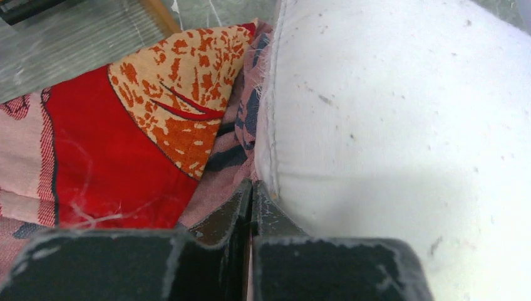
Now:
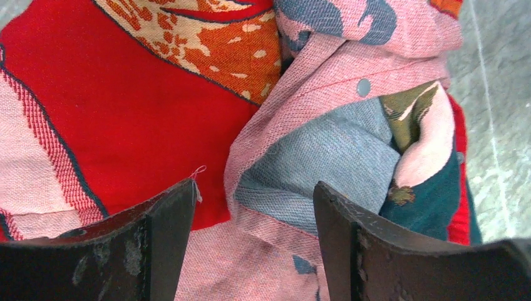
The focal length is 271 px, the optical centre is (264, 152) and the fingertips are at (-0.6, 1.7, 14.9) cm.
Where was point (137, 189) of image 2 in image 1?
[84, 199]
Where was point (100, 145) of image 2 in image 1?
[76, 165]
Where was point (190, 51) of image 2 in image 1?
[156, 128]
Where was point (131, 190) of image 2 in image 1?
[80, 199]
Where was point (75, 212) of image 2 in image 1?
[39, 200]
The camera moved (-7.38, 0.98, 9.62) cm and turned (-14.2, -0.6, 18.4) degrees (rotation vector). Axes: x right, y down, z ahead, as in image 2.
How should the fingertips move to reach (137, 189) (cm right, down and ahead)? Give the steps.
Same point in image 1: (84, 199)
Lens distortion: small
Corrected for the turn = (84, 199) rotated by (14.2, 0.6, -18.4) degrees = (107, 184)
Disparity in x = 107 - 137 = -30 px
Pixels from centre = 107 - 264 = -157 px
Depth = (focal length × move right - pixels from centre × move ahead) / disparity = (271 × (-7.38) - (-157) × 9.62) / (-30) = (-1999.98 - (-1510.34)) / (-30) = -489.64 / (-30) = 16.3 cm
Right of the camera = (x - centre x) × depth / focal length = (137 - 264) × 16.3 / 271 = -7.6 cm
Down from the camera = (y - centre y) × depth / focal length = (189 - 152) × 16.3 / 271 = 2.2 cm
Offset = (right, down, depth) - fingertips = (-7.6, 2.2, 16.3) - (-0.6, 1.7, 14.9) = (-7.0, 0.5, 1.4) cm
Between the fingers? no
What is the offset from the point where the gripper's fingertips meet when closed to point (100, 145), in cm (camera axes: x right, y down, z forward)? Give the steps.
Same point in image 1: (76, 165)
Lens distortion: small, but the parallax is too slight for a reliable depth
Estimated depth ≈ 16.2 cm
Right of the camera = (x - centre x) × depth / focal length = (100 - 264) × 16.2 / 271 = -9.8 cm
Down from the camera = (y - centre y) × depth / focal length = (145 - 152) × 16.2 / 271 = -0.4 cm
Offset = (right, down, depth) - fingertips = (-9.8, -0.4, 16.2) - (-0.6, 1.7, 14.9) = (-9.2, -2.1, 1.3) cm
Between the fingers? no
